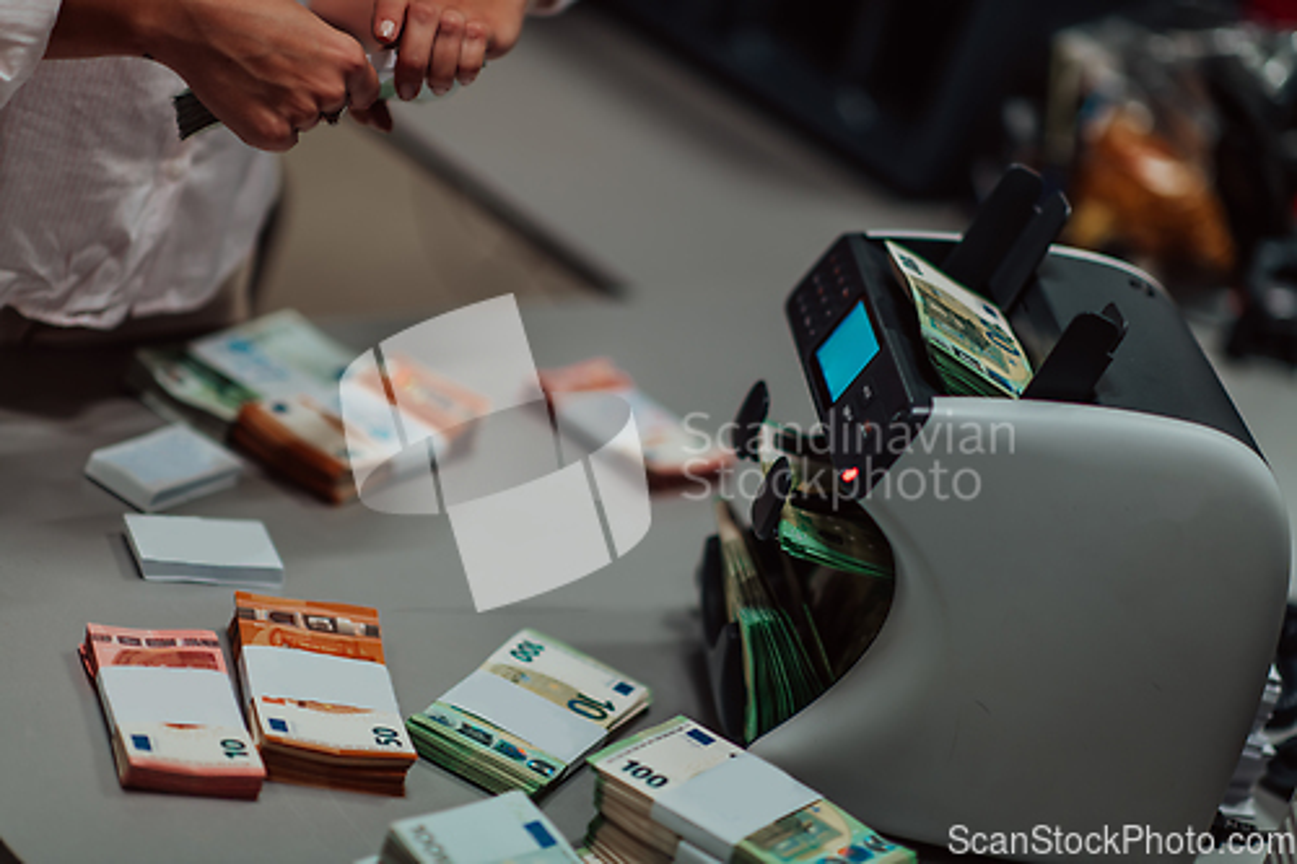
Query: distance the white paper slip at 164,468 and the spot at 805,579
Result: 14.7 in or so.
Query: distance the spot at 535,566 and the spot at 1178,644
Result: 14.7 in or so.
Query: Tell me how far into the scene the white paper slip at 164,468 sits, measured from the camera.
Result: It's 44.1 in away.
